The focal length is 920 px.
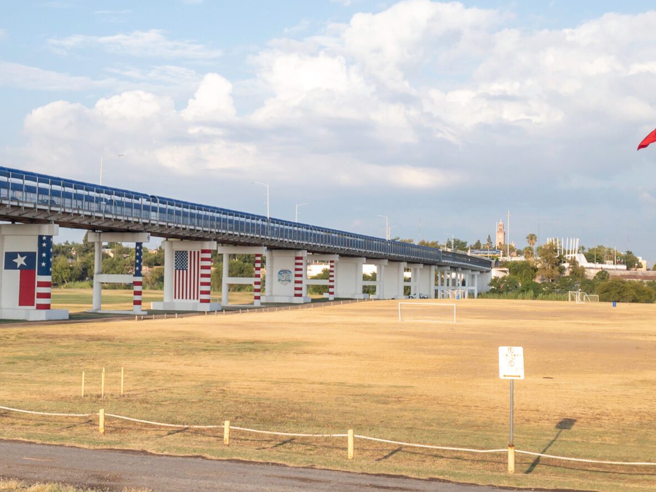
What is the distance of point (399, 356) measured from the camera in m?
48.7

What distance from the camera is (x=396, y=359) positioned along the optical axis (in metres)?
47.2

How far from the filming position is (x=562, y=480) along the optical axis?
64.3 ft

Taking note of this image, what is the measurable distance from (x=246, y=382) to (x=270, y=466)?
16.5 m

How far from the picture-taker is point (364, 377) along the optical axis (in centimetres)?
3883

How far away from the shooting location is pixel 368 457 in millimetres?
21619

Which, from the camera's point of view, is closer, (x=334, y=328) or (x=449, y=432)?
(x=449, y=432)

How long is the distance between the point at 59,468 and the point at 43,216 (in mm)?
55109

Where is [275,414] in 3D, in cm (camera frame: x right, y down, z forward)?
(-164, 517, 2816)

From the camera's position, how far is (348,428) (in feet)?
85.7

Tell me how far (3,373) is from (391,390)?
50.4ft

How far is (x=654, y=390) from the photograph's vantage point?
3626 centimetres

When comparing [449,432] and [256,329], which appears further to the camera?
[256,329]

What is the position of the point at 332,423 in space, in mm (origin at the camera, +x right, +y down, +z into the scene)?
(84, 5185, 26908)

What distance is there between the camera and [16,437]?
21.3 meters

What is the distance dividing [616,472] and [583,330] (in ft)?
183

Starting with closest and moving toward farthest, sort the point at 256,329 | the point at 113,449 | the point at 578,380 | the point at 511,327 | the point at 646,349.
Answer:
the point at 113,449 < the point at 578,380 < the point at 646,349 < the point at 256,329 < the point at 511,327

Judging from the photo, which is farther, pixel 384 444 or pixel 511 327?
pixel 511 327

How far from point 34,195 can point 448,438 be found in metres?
50.1

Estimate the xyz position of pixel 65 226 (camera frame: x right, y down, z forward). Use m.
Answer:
(-22.16, -1.59, 76.23)

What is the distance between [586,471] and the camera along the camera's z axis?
2098 centimetres

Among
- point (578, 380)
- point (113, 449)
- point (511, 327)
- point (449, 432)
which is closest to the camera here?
point (113, 449)

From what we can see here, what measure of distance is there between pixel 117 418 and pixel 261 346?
88.6 ft
